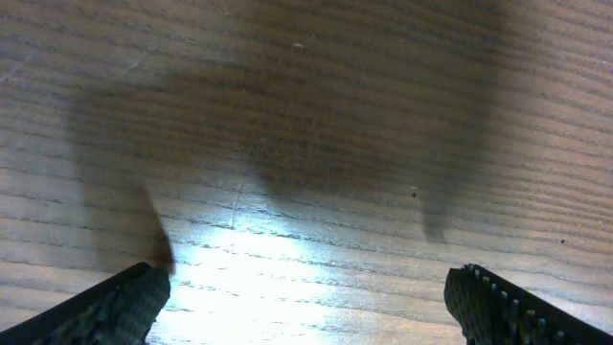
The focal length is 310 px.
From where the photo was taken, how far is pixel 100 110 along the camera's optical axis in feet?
0.27

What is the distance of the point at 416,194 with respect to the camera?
4.14 inches

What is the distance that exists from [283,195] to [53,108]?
0.217ft

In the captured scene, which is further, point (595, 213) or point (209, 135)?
point (595, 213)

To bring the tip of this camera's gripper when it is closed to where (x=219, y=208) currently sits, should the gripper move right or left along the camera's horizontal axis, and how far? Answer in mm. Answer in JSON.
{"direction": "left", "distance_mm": 26}

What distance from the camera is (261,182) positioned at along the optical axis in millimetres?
95

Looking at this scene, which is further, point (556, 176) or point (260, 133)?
point (556, 176)

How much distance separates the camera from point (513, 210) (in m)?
0.11

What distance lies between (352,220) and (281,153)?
0.110 feet

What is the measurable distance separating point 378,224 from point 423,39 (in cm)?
6.0

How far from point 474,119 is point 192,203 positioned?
3.65 inches

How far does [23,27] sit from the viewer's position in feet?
0.24

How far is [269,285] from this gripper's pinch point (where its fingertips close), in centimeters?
1.8

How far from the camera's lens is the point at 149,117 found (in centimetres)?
8.5

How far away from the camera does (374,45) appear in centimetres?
8.8

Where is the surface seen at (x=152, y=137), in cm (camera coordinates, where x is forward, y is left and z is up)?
(8.6, 4.4, 1.0)

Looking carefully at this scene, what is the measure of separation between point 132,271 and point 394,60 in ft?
0.31

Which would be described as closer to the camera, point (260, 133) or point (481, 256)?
point (260, 133)

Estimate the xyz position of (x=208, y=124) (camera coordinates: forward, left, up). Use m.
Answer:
(0.088, 0.028, 0.014)

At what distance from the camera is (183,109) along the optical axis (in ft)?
0.28

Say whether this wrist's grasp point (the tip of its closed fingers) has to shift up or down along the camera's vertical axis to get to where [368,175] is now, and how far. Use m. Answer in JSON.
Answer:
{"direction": "up", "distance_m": 0.033}

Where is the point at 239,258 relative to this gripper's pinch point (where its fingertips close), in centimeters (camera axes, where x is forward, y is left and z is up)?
(0.7, 2.2, 0.6)

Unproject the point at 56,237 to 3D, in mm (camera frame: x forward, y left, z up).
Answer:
(91, 74, -19)

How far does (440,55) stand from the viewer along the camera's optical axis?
3.62 inches

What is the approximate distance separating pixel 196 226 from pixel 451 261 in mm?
92
